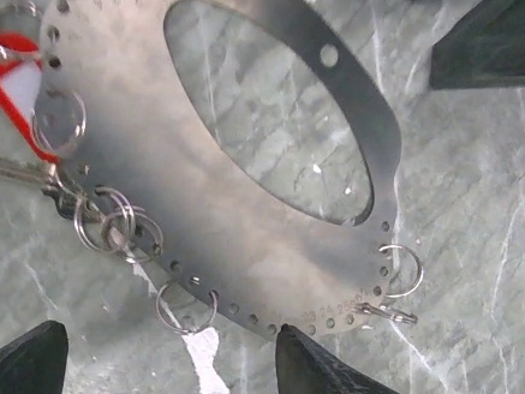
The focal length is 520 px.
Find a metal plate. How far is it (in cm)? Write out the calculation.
Position in the image: (288, 266)
Edges: (152, 216), (335, 34)
Apparent size = √((335 - 152)² + (216 - 34)²) = 258 px
Actual size ≈ 10.5 cm
Depth = focal length · actual size / apparent size = 520 · 10.5 / 258 = 21.2 cm
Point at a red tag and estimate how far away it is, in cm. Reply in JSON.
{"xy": [10, 77], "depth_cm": 17.6}
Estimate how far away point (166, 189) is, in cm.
19.6
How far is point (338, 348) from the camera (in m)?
0.229
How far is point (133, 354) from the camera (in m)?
0.202
